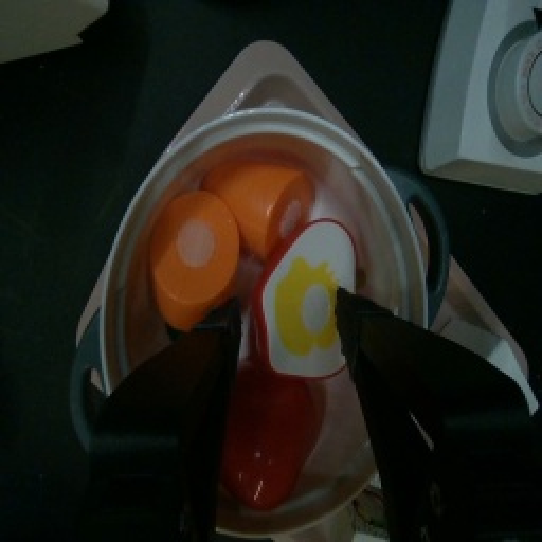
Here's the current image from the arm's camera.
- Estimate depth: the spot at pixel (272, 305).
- Roughly 13.6 cm
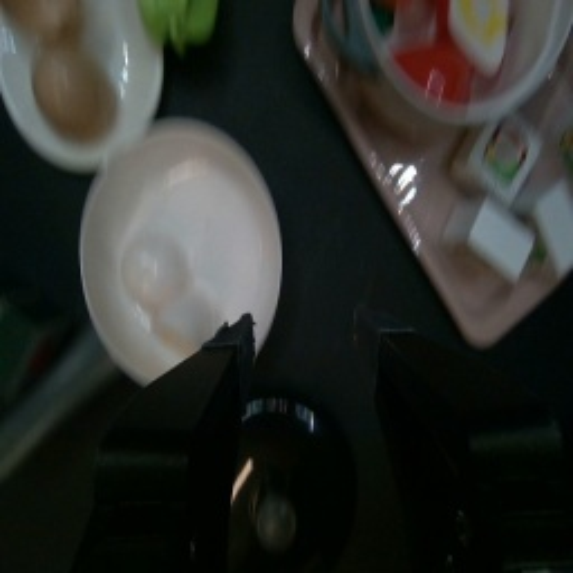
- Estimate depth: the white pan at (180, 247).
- Roughly 23.4 cm
